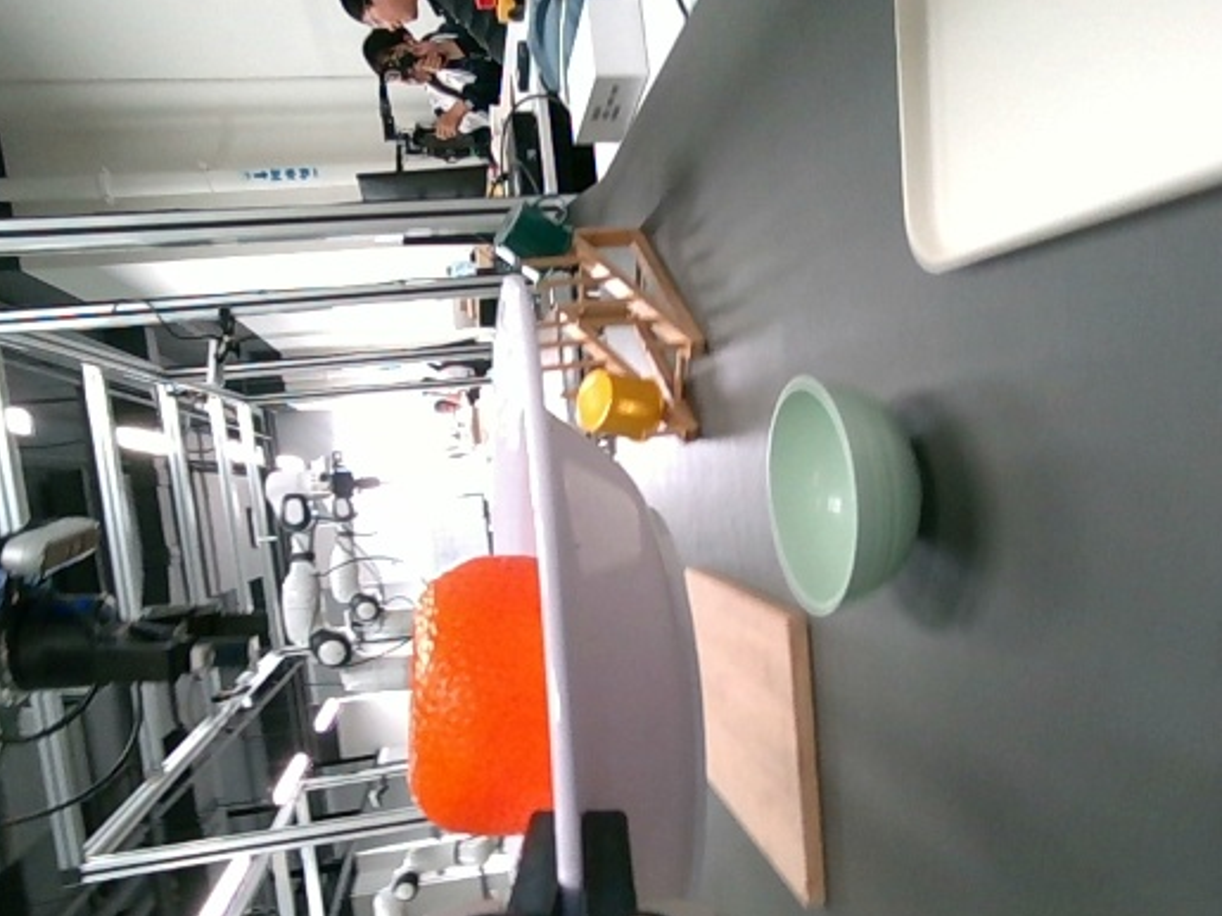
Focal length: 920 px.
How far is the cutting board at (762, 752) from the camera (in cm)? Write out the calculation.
Physical size: about 24.9 cm
Edge pixels: (745, 593), (776, 871)
Size in pixels = sqrt((776 - 745)^2 + (871 - 593)^2) = 280 px
Depth = focal length * physical size / size in pixels = 920 * 24.9 / 280 = 81.8 cm
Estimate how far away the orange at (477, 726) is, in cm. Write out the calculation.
Physical size: about 6.3 cm
Edge pixels: (470, 562), (483, 834)
Size in pixels = sqrt((483 - 470)^2 + (834 - 562)^2) = 272 px
Depth = focal length * physical size / size in pixels = 920 * 6.3 / 272 = 21.3 cm
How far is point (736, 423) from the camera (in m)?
0.823
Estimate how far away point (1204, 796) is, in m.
0.329
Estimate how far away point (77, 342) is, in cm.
223.5
